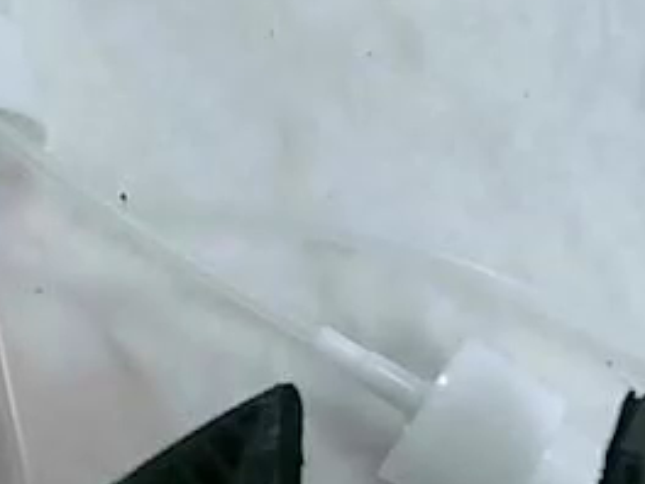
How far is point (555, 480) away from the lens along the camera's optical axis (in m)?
0.157

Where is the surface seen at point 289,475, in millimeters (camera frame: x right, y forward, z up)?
(-4, 136, -29)

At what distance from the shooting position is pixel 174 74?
7.35 inches

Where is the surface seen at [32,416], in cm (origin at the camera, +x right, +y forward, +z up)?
(-4.5, 17.3, -2.7)

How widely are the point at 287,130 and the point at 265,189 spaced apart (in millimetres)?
11

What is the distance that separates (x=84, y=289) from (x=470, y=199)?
63 mm

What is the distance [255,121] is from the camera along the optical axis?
0.601ft

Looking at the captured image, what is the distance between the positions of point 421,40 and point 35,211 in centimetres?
6.9

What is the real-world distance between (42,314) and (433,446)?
0.069 m

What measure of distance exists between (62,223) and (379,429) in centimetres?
6.1

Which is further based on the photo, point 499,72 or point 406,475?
point 499,72

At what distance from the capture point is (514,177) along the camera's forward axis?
177mm

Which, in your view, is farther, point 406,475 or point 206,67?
point 206,67

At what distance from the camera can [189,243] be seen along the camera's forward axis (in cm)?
17.9

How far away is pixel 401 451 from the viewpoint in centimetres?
14.8

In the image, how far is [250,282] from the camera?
17.6 centimetres

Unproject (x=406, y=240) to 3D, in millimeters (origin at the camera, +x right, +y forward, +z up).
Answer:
(13, 176, 0)

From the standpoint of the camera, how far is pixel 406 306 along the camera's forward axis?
0.173 m

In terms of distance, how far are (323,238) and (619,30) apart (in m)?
0.060

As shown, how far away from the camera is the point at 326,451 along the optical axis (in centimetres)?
16.8
